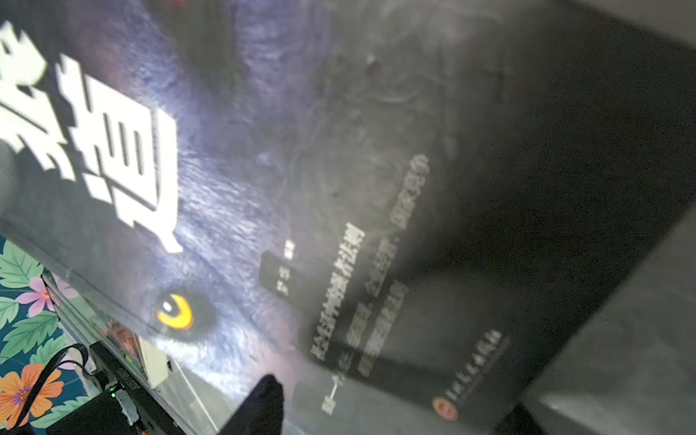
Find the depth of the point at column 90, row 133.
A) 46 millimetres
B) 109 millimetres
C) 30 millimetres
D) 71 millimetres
B

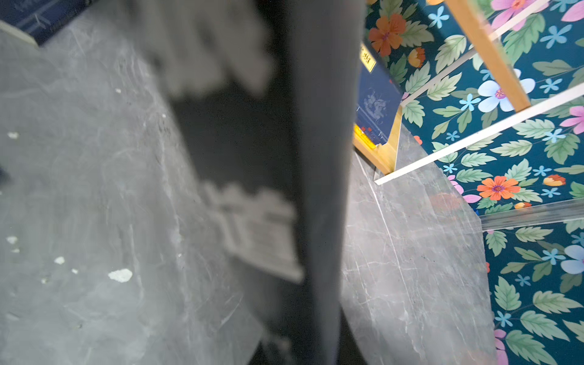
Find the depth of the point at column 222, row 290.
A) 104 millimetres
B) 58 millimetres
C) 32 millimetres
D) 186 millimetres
D

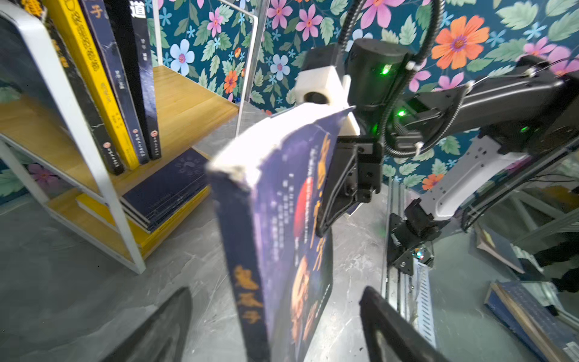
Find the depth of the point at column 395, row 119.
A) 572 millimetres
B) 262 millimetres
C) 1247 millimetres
B

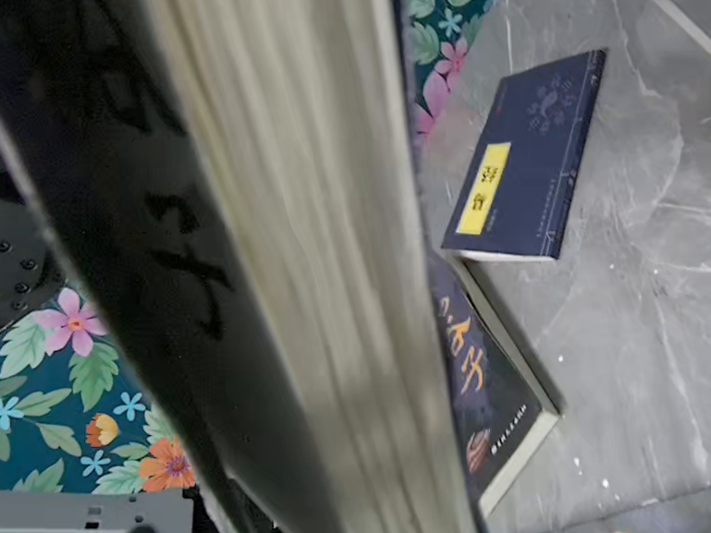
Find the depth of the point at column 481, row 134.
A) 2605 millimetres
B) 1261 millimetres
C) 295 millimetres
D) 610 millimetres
D

